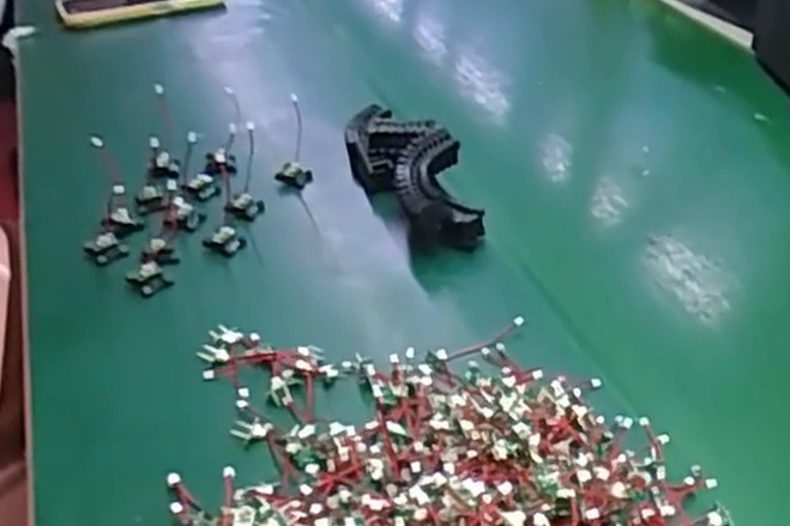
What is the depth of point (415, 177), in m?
0.65
